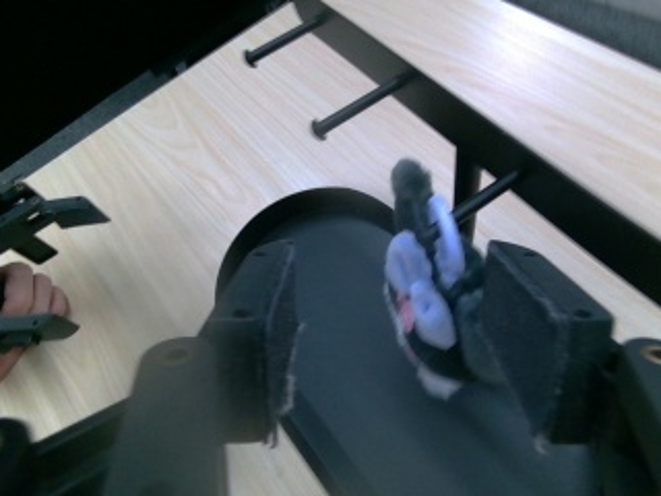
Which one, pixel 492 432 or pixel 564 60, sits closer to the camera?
pixel 492 432

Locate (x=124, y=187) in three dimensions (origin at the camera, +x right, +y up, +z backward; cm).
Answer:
(-19.8, 5.9, -44.2)

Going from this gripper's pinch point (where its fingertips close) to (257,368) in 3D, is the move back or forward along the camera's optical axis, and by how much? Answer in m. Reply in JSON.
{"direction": "back", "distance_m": 0.038}

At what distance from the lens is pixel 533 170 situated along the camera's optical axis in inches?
5.28

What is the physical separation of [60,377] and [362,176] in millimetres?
289

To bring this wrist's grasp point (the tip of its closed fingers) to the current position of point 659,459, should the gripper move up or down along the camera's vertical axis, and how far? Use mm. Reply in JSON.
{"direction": "down", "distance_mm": 19}

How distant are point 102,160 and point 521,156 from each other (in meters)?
0.45

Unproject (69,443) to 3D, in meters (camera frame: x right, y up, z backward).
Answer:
(-0.035, -0.027, -0.062)

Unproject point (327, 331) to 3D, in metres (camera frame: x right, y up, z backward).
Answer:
(-0.002, -0.061, -0.326)

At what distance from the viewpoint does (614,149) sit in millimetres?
348

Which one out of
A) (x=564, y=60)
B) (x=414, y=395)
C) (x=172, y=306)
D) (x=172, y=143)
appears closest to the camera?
(x=414, y=395)

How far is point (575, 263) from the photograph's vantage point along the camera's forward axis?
312 mm

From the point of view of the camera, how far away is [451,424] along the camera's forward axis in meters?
0.28

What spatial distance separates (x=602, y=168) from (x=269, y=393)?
0.36 m

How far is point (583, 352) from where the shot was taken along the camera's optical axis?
0.07 m

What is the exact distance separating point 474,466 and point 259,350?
0.24 meters

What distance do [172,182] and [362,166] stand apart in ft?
0.60

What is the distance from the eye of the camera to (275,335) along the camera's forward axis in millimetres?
80

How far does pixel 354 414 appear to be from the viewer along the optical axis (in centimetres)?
29.5

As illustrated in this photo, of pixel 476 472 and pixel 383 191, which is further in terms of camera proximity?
pixel 383 191

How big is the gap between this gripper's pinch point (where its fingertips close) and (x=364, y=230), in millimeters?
247

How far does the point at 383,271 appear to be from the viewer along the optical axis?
338 mm

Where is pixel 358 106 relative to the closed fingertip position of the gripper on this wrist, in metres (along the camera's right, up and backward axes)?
(-0.003, 0.061, -0.061)

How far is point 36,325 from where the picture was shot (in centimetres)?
25.6

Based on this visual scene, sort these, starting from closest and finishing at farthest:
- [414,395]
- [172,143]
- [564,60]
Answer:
1. [414,395]
2. [564,60]
3. [172,143]

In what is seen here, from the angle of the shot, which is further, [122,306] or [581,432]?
[122,306]

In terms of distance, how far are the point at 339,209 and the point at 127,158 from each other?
240mm
